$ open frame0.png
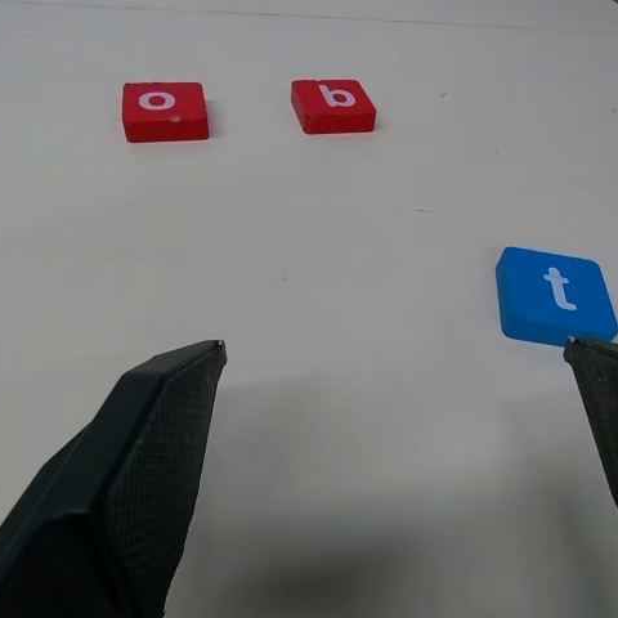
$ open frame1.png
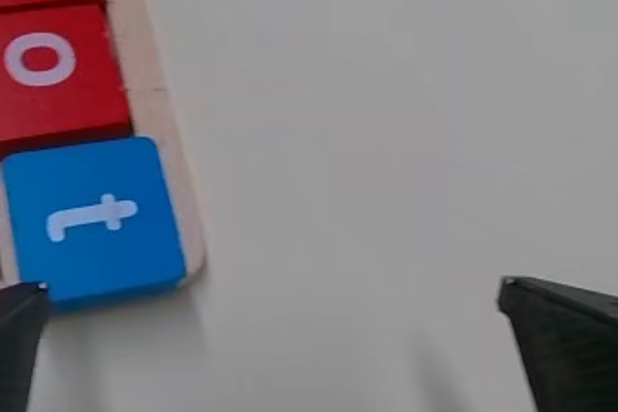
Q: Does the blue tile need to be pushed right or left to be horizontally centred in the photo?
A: Right.
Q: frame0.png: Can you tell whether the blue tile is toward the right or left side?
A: Right.
